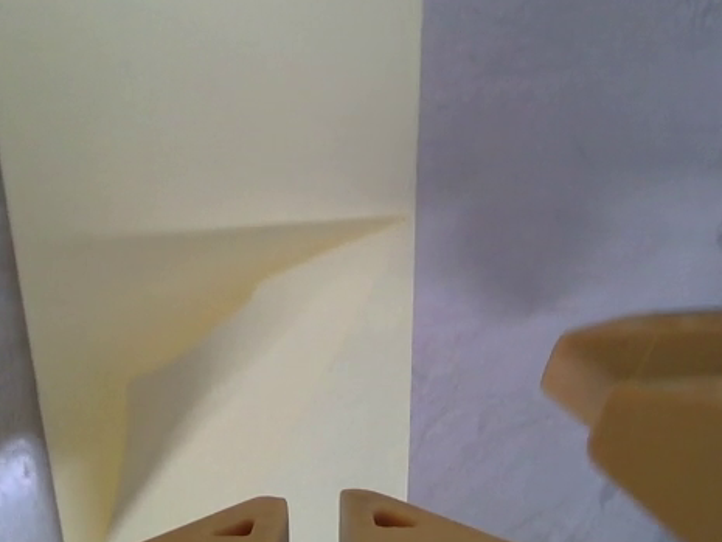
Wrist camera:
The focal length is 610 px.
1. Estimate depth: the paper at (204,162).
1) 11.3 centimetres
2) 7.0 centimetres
1
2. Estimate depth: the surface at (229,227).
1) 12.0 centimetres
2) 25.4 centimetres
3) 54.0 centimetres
1
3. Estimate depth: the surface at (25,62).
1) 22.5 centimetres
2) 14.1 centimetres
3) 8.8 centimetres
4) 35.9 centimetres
3
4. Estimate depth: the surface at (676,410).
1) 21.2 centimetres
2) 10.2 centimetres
2
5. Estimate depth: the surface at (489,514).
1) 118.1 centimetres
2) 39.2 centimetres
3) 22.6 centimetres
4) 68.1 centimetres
3
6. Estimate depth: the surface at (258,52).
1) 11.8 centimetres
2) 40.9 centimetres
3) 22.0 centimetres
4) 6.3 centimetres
1
